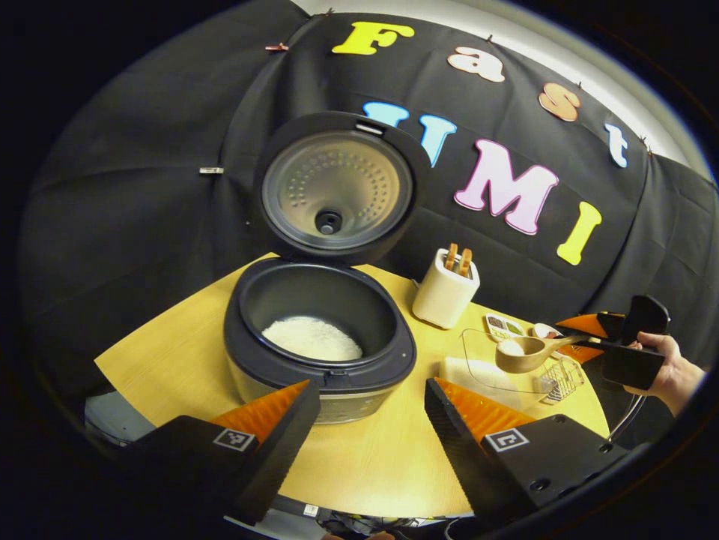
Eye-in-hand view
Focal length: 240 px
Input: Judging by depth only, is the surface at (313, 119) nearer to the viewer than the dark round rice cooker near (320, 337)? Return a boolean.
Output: True
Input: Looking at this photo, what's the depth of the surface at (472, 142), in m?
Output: 0.645 m
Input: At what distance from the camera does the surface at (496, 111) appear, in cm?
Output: 56.9 cm
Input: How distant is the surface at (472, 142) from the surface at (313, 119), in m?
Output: 0.691 m
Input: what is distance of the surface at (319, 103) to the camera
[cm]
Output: 67.9 cm
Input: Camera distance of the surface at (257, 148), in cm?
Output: 75.4 cm
